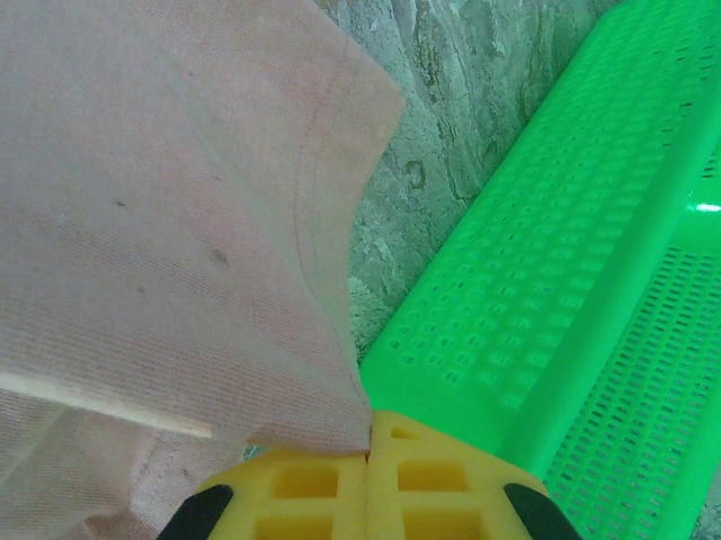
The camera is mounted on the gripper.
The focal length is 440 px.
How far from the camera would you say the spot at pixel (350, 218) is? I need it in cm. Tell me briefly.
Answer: The spot at pixel (350, 218) sits 17.4cm from the camera.
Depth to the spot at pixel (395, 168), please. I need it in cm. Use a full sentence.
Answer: The spot at pixel (395, 168) lies at roughly 18.5cm from the camera.
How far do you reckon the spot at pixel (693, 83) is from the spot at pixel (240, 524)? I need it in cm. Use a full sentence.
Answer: The distance of the spot at pixel (693, 83) from the spot at pixel (240, 524) is about 20.1cm.
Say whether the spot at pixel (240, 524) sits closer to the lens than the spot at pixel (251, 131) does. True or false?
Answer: true
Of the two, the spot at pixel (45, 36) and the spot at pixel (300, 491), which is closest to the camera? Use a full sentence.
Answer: In this photo, of the spot at pixel (45, 36) and the spot at pixel (300, 491), the one closer to the camera is the spot at pixel (300, 491).
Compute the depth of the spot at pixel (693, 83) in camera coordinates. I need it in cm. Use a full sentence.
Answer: The camera is separated from the spot at pixel (693, 83) by 16.1cm.
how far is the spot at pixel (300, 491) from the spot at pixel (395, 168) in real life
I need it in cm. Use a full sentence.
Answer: The direct distance between the spot at pixel (395, 168) and the spot at pixel (300, 491) works out to 14.0cm.
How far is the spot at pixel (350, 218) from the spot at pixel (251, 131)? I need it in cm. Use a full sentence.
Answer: The spot at pixel (350, 218) and the spot at pixel (251, 131) sit about 5.2cm from each other.
